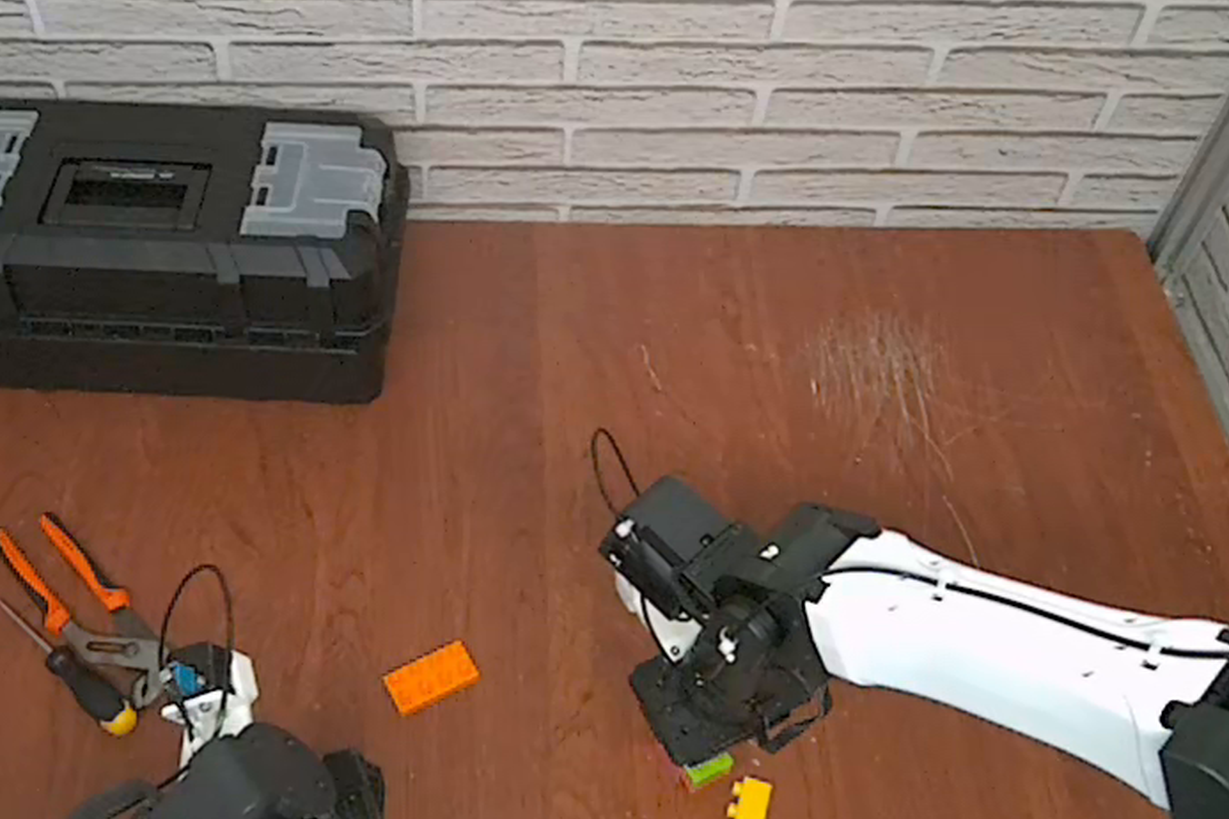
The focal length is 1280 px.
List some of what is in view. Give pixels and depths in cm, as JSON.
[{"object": "black plastic toolbox", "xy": [148, 247], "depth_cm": 98.4}, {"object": "orange lego brick", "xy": [447, 669], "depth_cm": 94.3}]
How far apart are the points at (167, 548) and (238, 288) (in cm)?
21.6
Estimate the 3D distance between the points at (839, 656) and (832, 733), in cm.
34.4
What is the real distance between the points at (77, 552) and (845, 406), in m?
0.648
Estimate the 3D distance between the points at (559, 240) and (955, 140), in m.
0.376
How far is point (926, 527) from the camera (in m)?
1.037
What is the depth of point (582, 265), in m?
1.226
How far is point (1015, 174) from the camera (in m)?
1.214
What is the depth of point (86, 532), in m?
1.024
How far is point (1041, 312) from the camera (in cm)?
118.4
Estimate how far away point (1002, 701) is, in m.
0.551
